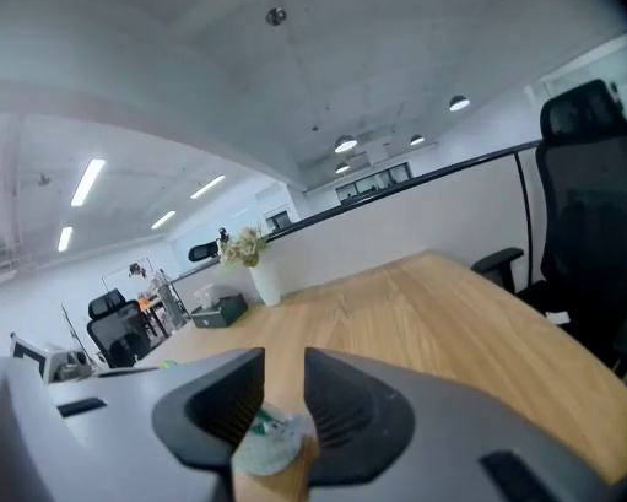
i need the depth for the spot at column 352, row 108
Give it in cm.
I'd estimate 402 centimeters.
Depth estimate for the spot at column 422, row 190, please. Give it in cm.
Approximately 62 centimeters.
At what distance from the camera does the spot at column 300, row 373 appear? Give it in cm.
That's 31 centimeters.
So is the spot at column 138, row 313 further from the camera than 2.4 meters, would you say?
no
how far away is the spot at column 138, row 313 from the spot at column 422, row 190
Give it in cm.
The distance is about 198 centimeters.
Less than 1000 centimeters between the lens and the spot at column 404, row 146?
yes
